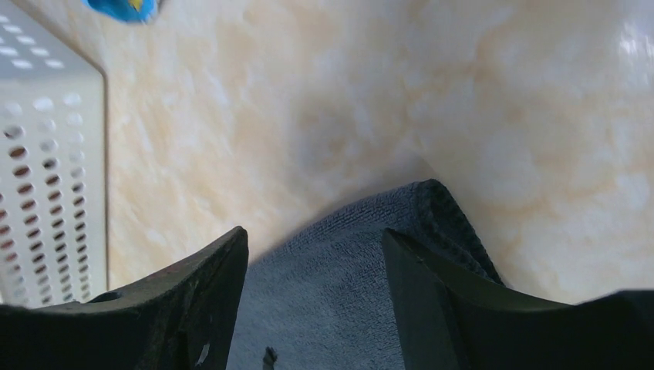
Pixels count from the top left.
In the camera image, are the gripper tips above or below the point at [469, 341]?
Above.
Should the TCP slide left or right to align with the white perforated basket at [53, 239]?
left
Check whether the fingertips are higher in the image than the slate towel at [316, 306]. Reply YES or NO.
YES.
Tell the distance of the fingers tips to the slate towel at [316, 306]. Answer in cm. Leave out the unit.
6.4
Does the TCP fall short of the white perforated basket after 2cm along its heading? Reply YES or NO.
YES.
